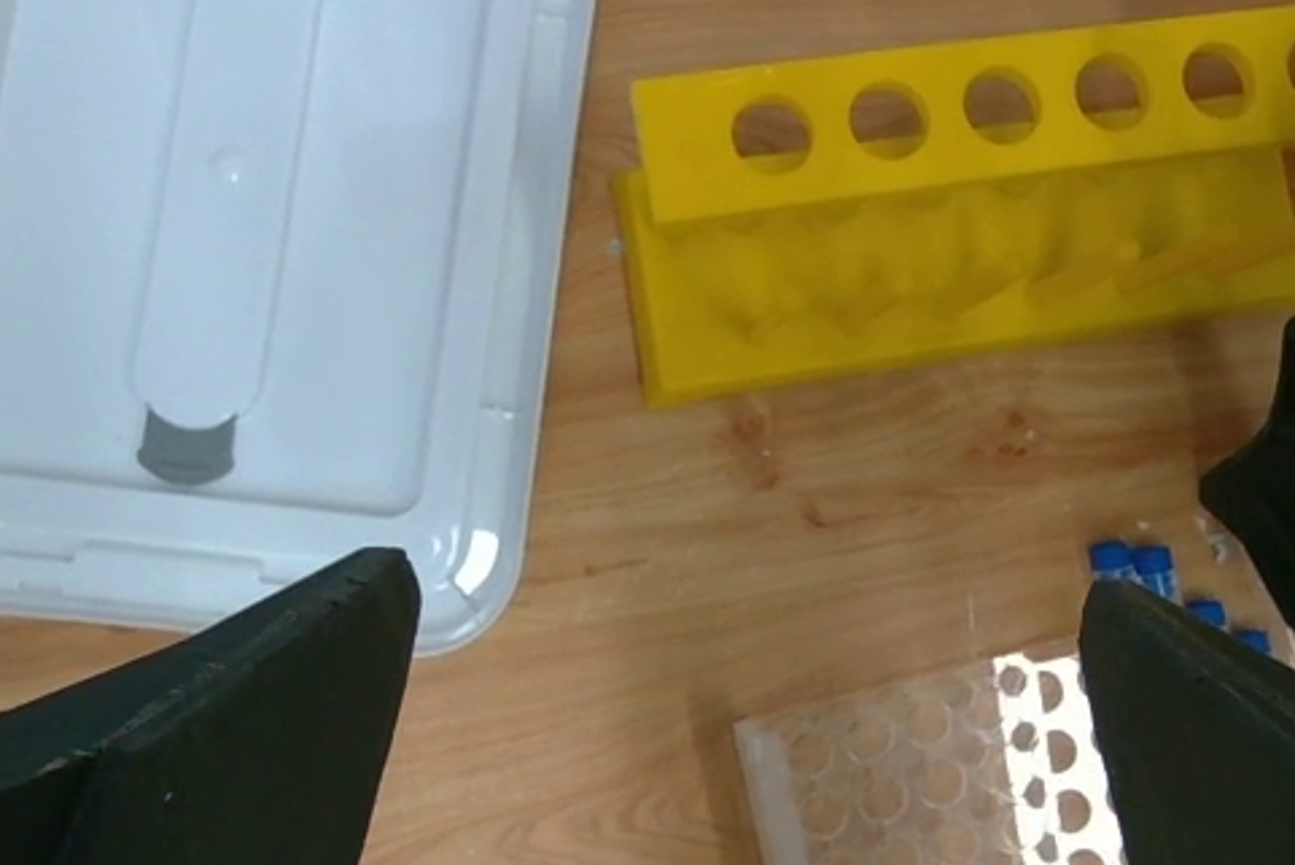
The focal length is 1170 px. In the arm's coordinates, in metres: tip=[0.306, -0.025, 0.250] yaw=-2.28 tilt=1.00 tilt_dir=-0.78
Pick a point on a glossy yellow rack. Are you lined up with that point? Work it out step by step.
Glossy yellow rack: pixel (967, 157)
Where the gripper would land, going straight down: (667, 580)
Offset right in the picture ≈ 0.073 m
Offset up in the picture ≈ 0.114 m
Picture right, in the arm's axes = (cos(yaw), sin(yaw)) = (cos(-2.28), sin(-2.28)) = (-0.651, -0.759)
Picture up, in the arm's axes = (-sin(yaw), cos(yaw)) = (0.759, -0.651)
Move = offset right · picture right + offset up · picture up = 0.073 · (-0.651, -0.759) + 0.114 · (0.759, -0.651) = (0.039, -0.130) m
Target = tip + move = (0.306, -0.025) + (0.039, -0.130) = (0.345, -0.155) m
Distance to move = √(0.039² + (-0.130)²) = 0.136 m
Lined up (within 0.02 m)? 0.136 ≥ 0.02, so no
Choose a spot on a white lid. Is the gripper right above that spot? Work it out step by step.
White lid: pixel (200, 203)
Where the gripper would land, going straight down: (667, 580)
Offset right in the picture ≈ -0.154 m
Offset up in the picture ≈ 0.117 m
Picture right, in the arm's axes = (cos(yaw), sin(yaw)) = (cos(-2.28), sin(-2.28)) = (-0.651, -0.759)
Picture up, in the arm's axes = (-sin(yaw), cos(yaw)) = (0.759, -0.651)
Move = offset right · picture right + offset up · picture up = -0.154 · (-0.651, -0.759) + 0.117 · (0.759, -0.651) = (0.189, 0.041) m
Target = tip + move = (0.306, -0.025) + (0.189, 0.041) = (0.495, 0.016) m
Distance to move = √(0.189² + 0.041²) = 0.193 m
Lined up (within 0.02 m)? 0.193 ≥ 0.02, so no
